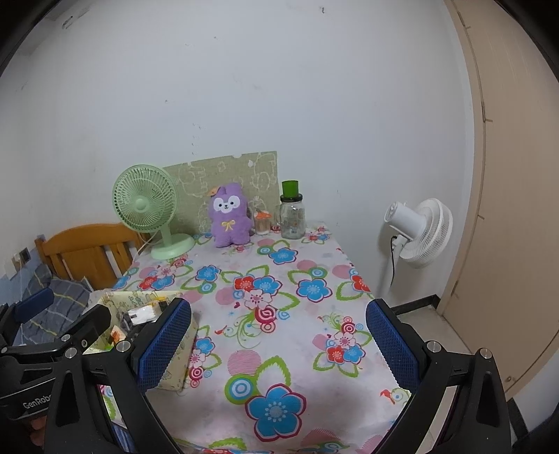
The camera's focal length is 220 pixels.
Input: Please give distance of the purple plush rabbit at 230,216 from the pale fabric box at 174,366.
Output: 50.7 cm.
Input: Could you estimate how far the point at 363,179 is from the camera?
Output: 78.7 cm.
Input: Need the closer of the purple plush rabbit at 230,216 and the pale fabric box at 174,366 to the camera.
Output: The pale fabric box.
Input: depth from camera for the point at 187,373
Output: 29.0 cm.
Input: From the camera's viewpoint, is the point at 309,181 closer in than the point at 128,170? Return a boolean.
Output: False
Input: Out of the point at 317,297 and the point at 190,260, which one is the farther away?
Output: The point at 190,260.
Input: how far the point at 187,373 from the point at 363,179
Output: 84.0 cm.
